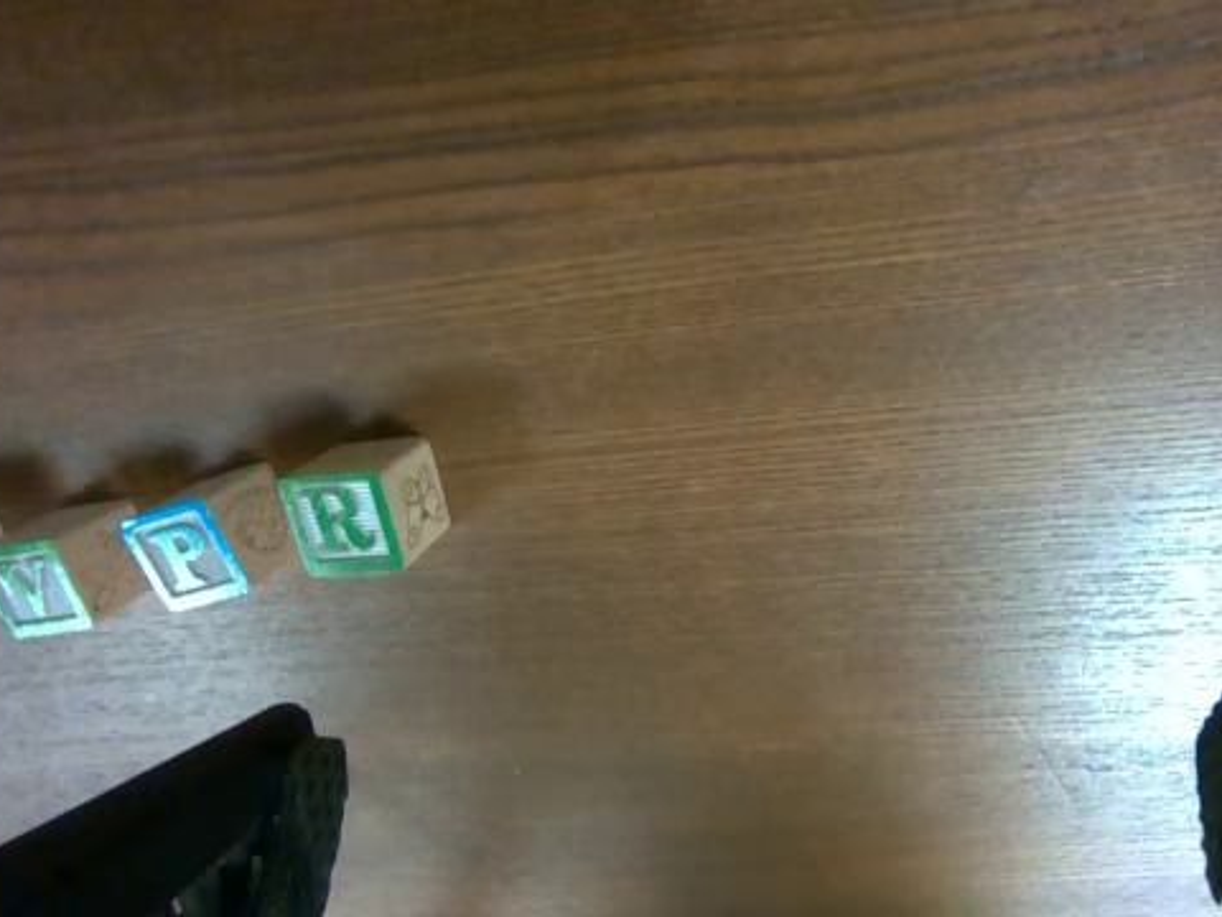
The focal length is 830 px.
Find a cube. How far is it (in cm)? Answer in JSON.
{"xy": [365, 505], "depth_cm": 22.1}
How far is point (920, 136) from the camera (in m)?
0.206
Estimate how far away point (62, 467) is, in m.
0.262
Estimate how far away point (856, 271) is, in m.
0.218
